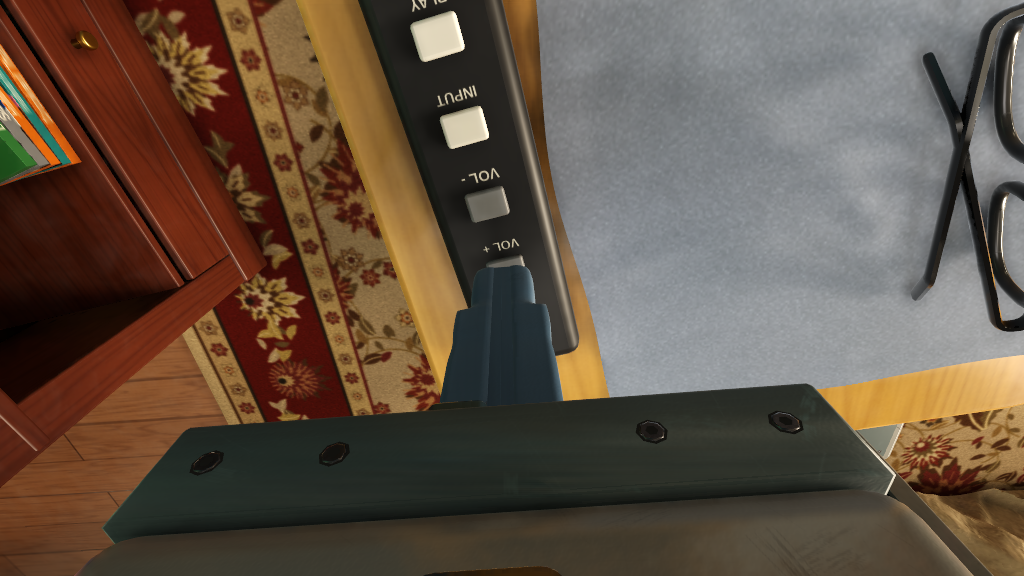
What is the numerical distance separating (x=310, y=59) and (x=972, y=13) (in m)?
0.810

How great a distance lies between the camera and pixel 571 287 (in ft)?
0.714

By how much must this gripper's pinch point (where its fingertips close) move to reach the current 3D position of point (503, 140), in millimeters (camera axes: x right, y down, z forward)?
(0, -56, 2)

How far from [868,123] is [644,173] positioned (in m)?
0.093

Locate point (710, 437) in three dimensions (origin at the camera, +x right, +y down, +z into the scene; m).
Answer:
(0.030, 0.023, 0.067)

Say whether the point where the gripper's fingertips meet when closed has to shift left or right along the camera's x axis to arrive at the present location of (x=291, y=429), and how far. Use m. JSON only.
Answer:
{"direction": "left", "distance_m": 0.035}

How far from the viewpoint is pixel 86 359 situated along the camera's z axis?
53.3 centimetres

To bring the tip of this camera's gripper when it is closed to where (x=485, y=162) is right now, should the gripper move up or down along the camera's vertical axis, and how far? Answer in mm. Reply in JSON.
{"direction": "up", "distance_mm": 49}

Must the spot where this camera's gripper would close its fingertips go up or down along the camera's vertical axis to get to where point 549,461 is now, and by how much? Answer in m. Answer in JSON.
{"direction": "down", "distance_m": 0.025}

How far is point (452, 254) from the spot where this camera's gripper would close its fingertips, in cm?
3.7

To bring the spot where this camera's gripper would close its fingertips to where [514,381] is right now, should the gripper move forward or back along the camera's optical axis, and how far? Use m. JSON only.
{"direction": "back", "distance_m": 0.063}

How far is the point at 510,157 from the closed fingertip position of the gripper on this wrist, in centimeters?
5.1

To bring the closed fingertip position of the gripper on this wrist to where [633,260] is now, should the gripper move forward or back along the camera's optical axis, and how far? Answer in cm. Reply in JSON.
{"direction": "forward", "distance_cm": 4.6}

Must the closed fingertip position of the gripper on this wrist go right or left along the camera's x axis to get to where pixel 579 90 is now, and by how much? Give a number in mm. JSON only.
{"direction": "right", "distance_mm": 30}

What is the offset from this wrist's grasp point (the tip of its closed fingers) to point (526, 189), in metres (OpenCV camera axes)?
(0.009, -0.040, 0.010)

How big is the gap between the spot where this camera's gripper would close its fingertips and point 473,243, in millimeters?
31

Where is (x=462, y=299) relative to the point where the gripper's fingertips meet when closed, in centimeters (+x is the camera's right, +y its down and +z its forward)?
(-2.2, 0.5, 5.6)

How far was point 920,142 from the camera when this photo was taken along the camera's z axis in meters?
0.186

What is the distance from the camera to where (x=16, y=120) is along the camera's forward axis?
0.539 m

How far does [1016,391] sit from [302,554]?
1.217ft
